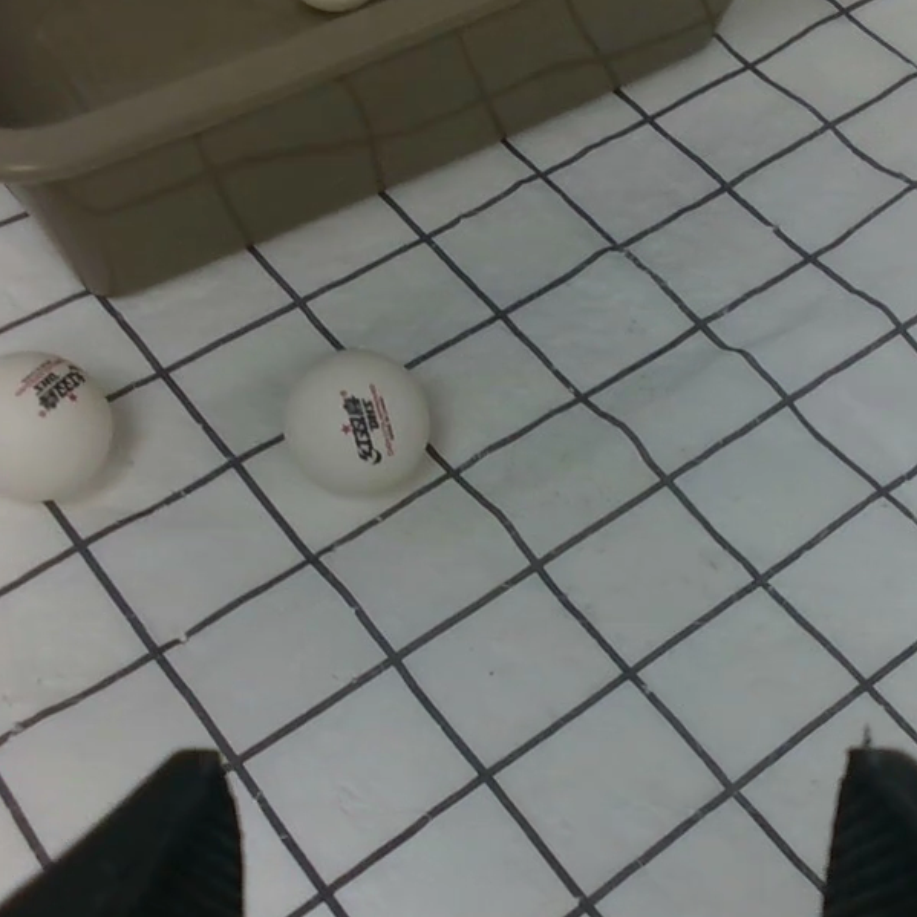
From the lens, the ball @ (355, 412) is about 36 cm away.
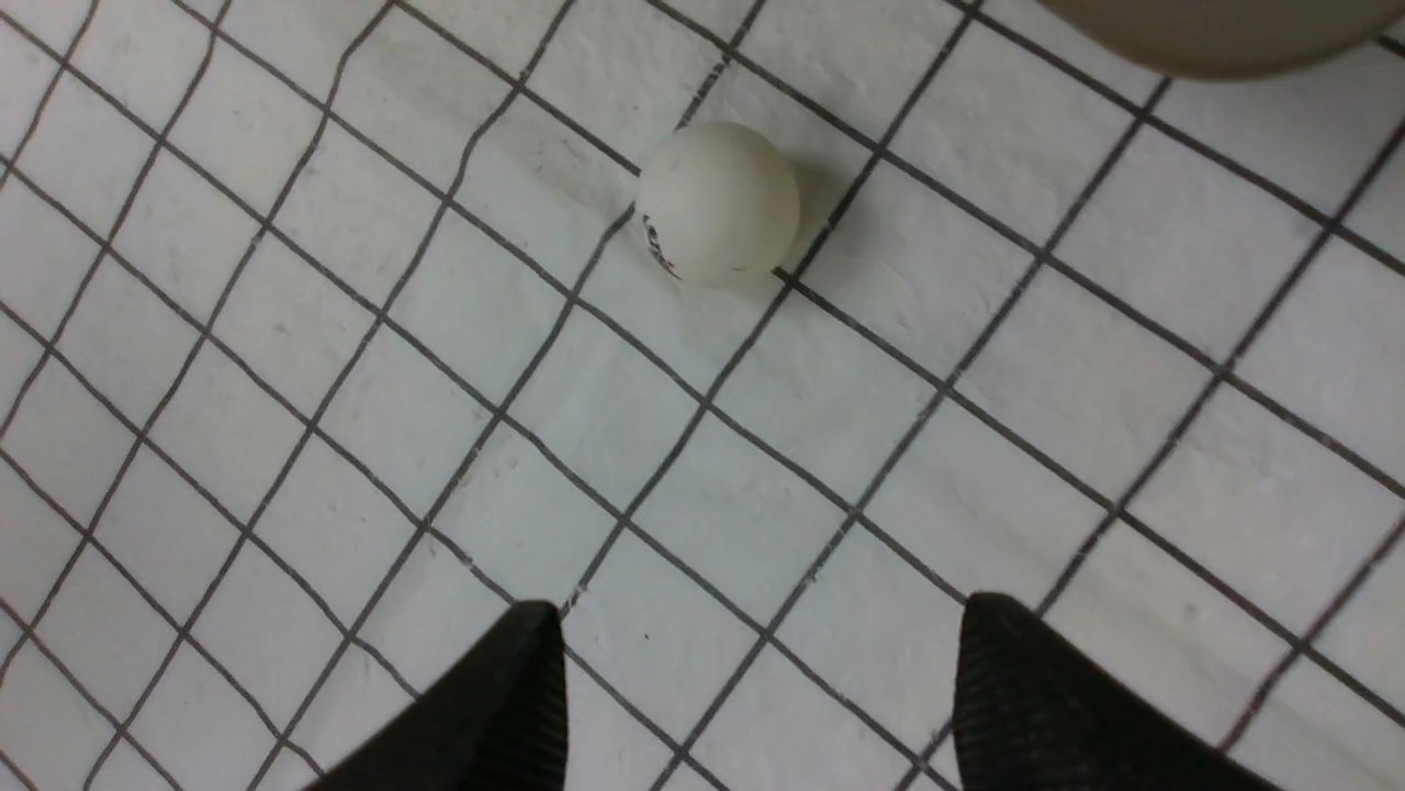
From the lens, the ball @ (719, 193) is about 23 cm away.
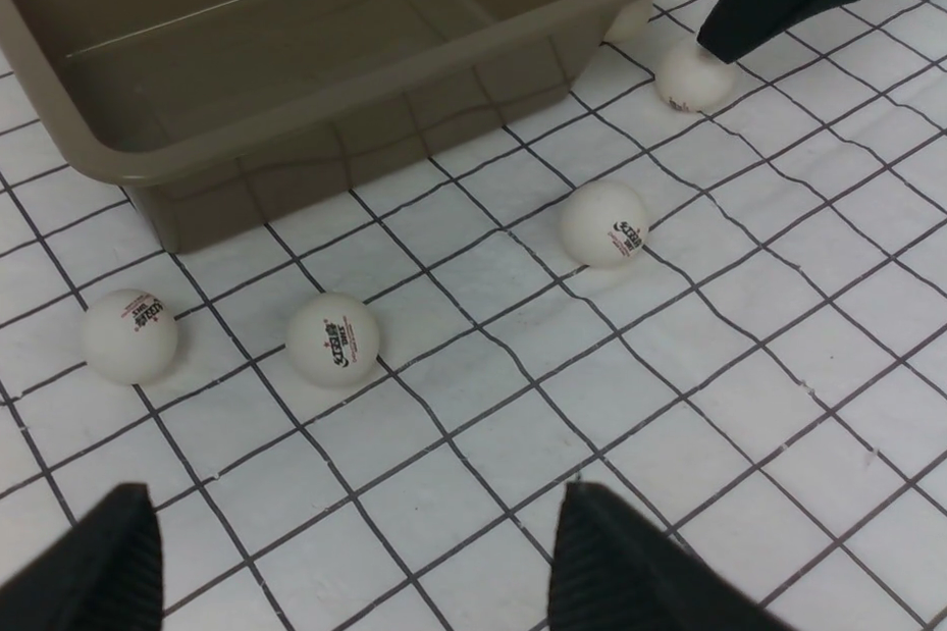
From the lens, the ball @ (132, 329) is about 37 cm away.
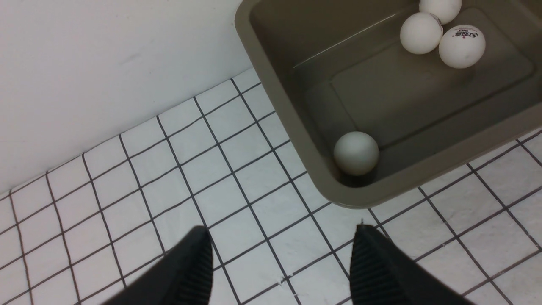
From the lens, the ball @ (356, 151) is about 35 cm away.
